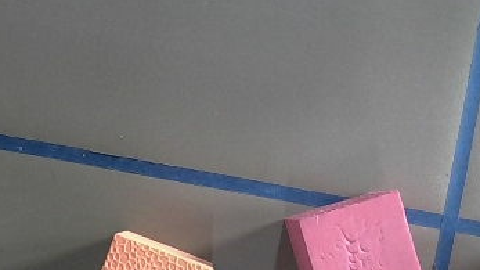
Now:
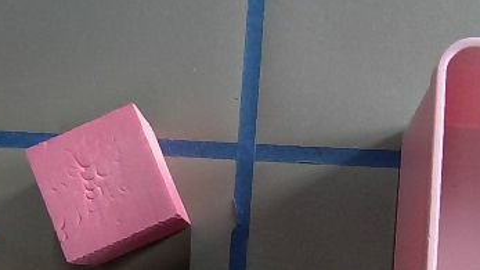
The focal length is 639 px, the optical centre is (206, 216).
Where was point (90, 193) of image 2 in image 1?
[353, 264]
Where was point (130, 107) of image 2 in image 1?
[395, 194]
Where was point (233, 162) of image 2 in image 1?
[437, 231]
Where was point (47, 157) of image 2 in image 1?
[318, 228]
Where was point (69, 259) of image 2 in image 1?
out of view
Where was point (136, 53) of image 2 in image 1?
[362, 121]
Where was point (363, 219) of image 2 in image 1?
out of view
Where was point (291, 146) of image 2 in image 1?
out of view
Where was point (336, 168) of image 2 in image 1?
out of view
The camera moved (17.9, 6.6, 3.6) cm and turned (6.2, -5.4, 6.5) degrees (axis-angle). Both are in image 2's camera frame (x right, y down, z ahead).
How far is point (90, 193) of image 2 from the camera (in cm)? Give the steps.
Same point in image 1: (353, 264)
Lens distortion: small
With the camera's turn undone = (353, 264) rotated by (-6.2, 5.4, -6.5) degrees = (429, 315)
Shift in x = 429 − 90 = 339 px
Pixels from centre = 429 − 206 = 223 px
Depth = (focal length × move right − pixels from centre × move ahead) / shift = (639 × 17.9 − 223 × 3.6) / 339 = (11438.1 − 802.8) / 339 = 10635.3 / 339 = 31.4 cm
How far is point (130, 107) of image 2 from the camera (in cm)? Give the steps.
Same point in image 1: (395, 194)
Lens distortion: small
With the camera's turn undone = (395, 194) rotated by (-6.2, 5.4, -6.5) degrees = (463, 238)
Shift in x = 463 − 130 = 333 px
Pixels from centre = 463 − 206 = 257 px
Depth = (focal length × move right − pixels from centre × move ahead) / shift = (639 × 17.9 − 257 × 3.6) / 333 = (11438.1 − 925.2) / 333 = 10512.9 / 333 = 31.6 cm
